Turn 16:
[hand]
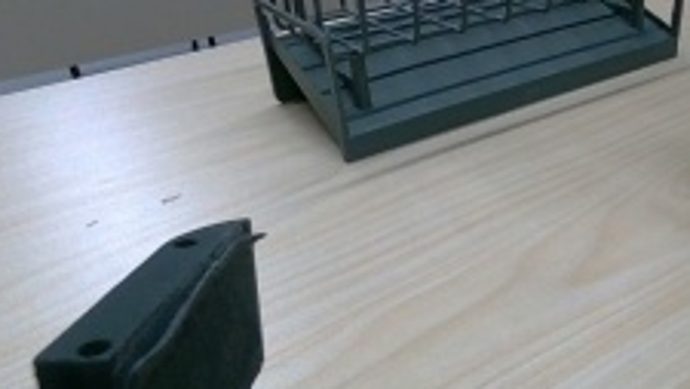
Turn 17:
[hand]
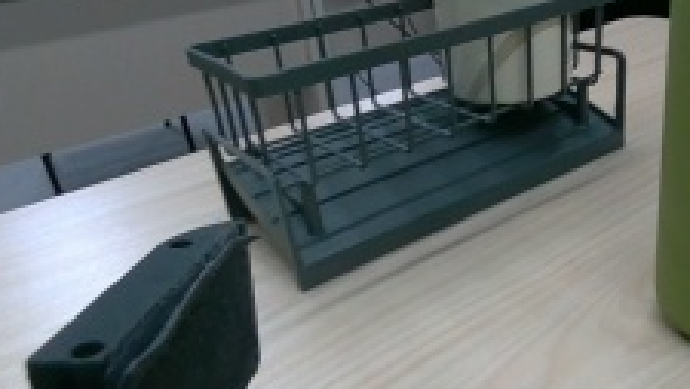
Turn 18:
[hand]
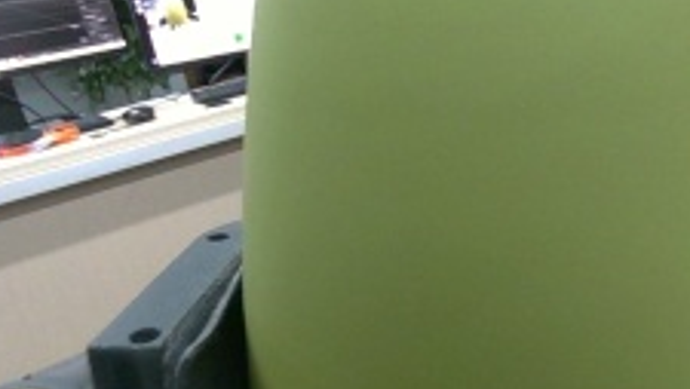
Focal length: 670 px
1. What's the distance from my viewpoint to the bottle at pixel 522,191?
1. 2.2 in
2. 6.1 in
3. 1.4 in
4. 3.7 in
1
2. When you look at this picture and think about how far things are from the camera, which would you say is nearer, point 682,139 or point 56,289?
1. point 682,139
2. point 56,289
1
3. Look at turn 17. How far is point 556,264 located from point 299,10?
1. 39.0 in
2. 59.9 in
2
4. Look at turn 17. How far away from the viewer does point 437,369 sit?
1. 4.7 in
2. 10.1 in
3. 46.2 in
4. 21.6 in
2
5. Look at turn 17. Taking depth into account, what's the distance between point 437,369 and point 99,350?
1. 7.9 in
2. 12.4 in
1
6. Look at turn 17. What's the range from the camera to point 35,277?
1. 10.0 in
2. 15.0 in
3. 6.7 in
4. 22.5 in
2
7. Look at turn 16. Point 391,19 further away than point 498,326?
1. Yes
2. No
1
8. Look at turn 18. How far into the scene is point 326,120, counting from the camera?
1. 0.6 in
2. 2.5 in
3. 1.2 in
2
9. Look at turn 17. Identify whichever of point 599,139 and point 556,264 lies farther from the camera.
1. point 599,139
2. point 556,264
1
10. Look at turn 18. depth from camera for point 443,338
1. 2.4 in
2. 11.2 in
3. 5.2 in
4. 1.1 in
1
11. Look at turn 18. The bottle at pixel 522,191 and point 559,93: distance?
0.4 in
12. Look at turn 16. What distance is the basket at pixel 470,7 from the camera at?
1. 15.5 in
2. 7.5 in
1
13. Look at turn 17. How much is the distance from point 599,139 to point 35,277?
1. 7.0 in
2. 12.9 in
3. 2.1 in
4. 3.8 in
2
